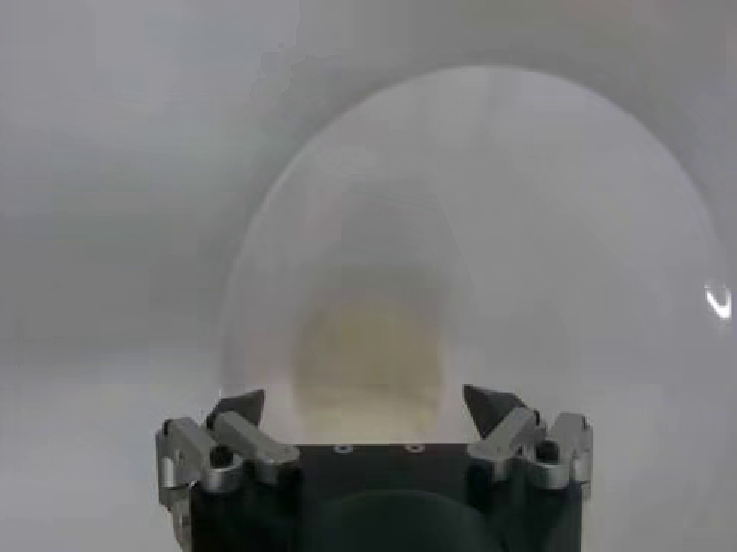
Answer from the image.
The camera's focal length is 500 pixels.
viewer distance to the point at column 125, row 92 = 239 millimeters
estimated depth of the plate located at column 491, row 195 = 291 millimeters
the point at column 658, row 224 depth beyond the point at column 230, row 182 = 57 millimeters
the point at column 626, row 350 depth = 322 millimeters
